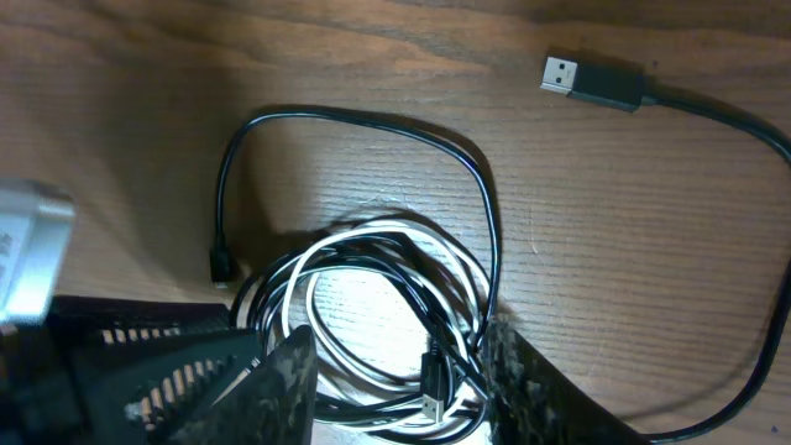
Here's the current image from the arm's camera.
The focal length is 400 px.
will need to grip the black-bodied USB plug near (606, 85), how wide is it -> Around 14 mm
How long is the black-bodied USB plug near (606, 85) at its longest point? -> Around 40 mm
